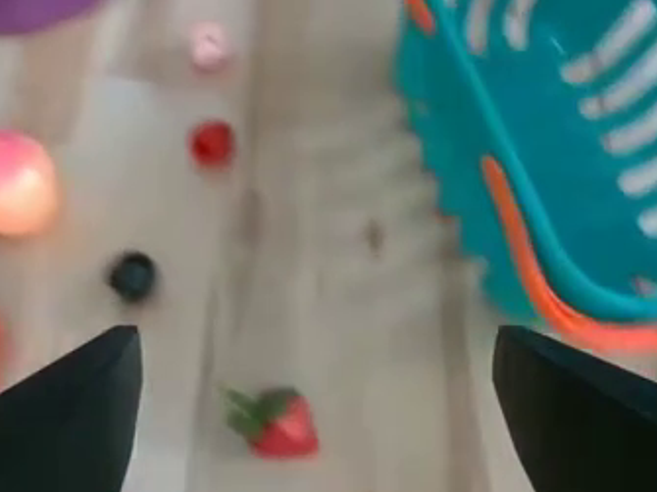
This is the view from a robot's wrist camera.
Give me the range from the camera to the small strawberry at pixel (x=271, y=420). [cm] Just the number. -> 27.1
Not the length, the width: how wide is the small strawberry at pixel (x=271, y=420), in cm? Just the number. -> 2.9
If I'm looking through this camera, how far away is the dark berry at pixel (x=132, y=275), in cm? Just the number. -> 30.7
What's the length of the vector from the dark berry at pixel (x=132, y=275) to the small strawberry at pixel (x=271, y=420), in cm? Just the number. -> 9.7
